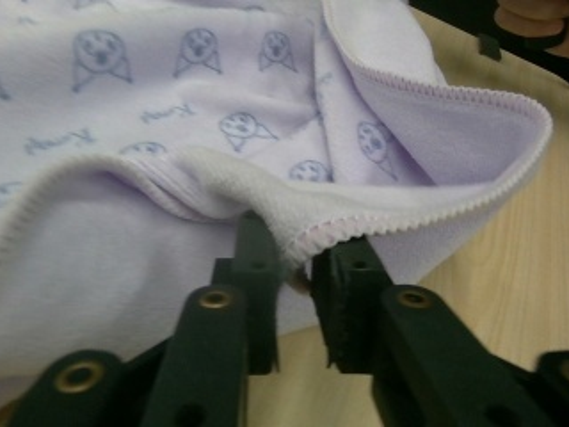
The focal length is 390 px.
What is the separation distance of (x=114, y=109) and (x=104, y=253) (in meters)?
0.10

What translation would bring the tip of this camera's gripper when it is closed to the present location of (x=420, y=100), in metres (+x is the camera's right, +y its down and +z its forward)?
(0.057, -0.056, 0.055)

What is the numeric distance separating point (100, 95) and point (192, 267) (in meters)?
0.11

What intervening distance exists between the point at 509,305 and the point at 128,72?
20.9cm

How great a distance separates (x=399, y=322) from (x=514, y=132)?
0.364 ft

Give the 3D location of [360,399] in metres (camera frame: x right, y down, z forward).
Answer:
(0.027, 0.068, 0.143)

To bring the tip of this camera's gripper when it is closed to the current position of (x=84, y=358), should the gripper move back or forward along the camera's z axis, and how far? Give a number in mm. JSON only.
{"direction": "back", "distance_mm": 54}

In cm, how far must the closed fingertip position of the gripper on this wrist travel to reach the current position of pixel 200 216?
3.2

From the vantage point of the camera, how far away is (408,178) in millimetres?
176

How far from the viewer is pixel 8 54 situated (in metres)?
0.14

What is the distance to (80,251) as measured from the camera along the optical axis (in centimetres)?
9.9

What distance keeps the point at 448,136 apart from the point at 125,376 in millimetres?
153

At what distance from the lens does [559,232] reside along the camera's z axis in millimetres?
231

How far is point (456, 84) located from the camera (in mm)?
321

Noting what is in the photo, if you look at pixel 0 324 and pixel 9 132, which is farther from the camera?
pixel 9 132

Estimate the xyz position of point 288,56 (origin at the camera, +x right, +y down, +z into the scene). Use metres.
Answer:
(0.002, -0.085, 0.209)

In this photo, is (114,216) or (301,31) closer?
(114,216)

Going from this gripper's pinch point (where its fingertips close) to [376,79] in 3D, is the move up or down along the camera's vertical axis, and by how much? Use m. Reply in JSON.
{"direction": "up", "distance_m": 0.069}

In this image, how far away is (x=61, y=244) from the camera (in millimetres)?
98

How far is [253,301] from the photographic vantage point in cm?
7.6

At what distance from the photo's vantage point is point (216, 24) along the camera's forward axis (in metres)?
0.19

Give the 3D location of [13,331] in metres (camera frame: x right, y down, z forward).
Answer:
(-0.063, 0.028, 0.085)

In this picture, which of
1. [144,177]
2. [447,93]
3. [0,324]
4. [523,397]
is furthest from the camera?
[447,93]

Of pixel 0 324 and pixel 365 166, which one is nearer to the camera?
pixel 0 324

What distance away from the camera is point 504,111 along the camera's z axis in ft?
0.48

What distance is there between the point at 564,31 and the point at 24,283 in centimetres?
34.0

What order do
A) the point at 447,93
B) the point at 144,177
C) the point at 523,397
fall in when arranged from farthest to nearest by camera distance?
the point at 447,93 → the point at 144,177 → the point at 523,397
